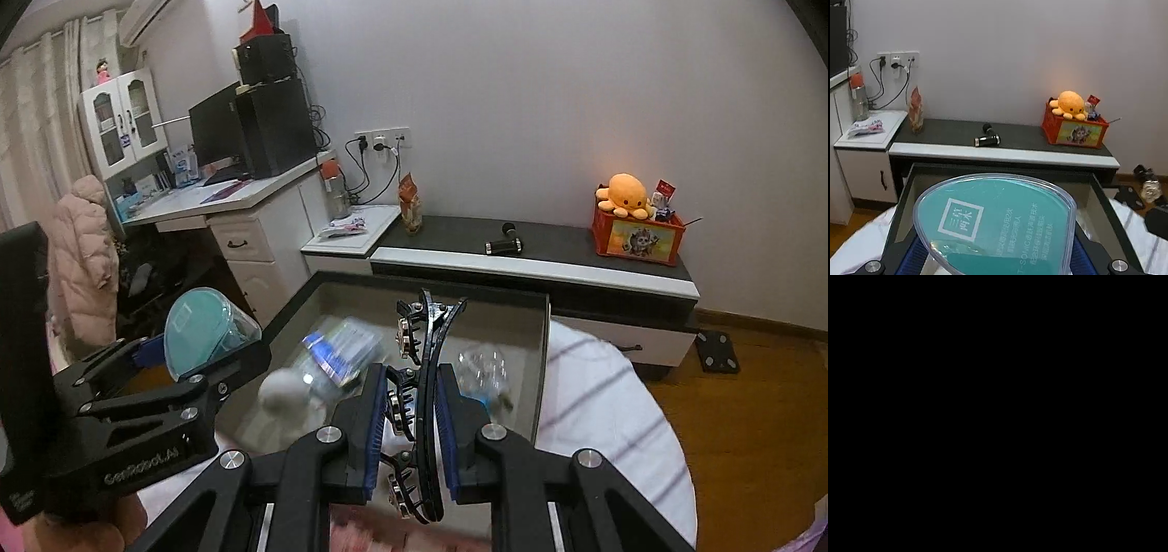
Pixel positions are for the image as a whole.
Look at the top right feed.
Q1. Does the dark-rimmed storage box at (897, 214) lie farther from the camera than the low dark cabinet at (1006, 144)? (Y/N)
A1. N.

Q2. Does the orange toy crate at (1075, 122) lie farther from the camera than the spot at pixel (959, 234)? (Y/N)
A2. Y.

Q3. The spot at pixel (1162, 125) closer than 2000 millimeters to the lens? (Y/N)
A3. Y.

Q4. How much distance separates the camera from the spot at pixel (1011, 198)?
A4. 9.8 centimeters.

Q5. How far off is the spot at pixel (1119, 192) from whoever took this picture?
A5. 149.6 centimeters.

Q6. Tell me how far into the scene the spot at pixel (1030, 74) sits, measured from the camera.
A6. 120.9 centimeters.

